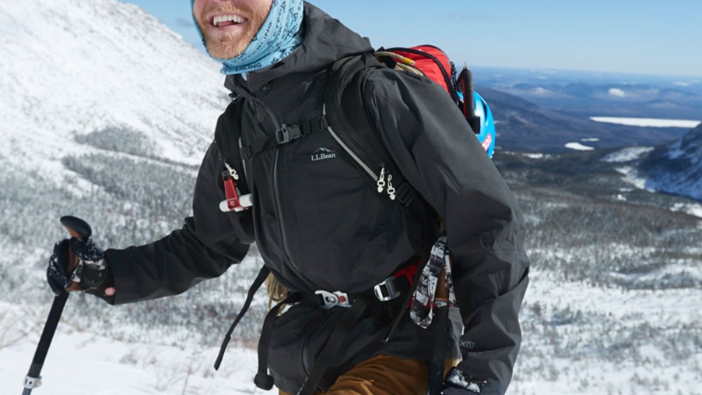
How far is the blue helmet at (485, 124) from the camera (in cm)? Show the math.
Edges: (482, 96), (489, 158)
True span ~ 27.5 cm
Span in pixels = sqrt((489 - 482)**2 + (158 - 96)**2) = 62 px
Focal length ~ 650 px
Depth = focal length * true span / span in pixels = 650 * 27.5 / 62 = 288.3 cm
